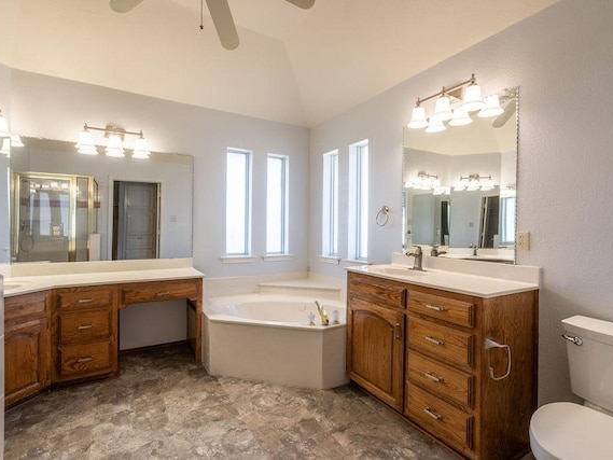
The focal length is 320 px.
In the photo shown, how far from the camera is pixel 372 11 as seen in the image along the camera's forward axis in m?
2.33

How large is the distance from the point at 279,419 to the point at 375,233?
1.74m

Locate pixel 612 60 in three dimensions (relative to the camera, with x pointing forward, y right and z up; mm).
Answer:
(1609, 1505, 833)

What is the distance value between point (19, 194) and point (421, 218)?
3.30m

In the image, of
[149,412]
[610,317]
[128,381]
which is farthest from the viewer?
[128,381]

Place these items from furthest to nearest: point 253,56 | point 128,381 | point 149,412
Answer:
point 253,56 > point 128,381 > point 149,412

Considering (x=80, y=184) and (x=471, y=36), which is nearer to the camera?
(x=471, y=36)

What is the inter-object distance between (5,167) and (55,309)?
122 centimetres

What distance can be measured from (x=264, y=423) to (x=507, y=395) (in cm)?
141

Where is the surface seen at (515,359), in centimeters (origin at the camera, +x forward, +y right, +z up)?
(175, 113, -70)

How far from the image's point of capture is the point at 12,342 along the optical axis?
2.02 meters

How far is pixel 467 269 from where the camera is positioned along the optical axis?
225 centimetres

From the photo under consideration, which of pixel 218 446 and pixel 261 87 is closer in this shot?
pixel 218 446

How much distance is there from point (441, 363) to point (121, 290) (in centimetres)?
237

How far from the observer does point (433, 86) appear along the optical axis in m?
2.46

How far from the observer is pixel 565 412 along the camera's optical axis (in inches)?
57.2

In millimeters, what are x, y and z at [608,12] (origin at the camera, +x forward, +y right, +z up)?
(1614, 1488, 1075)

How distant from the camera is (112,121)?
9.55 feet

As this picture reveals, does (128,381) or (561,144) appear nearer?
(561,144)

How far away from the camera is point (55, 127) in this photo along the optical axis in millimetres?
2707

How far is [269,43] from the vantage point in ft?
9.74

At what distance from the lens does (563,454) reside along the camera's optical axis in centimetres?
121

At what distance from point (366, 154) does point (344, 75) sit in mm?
783
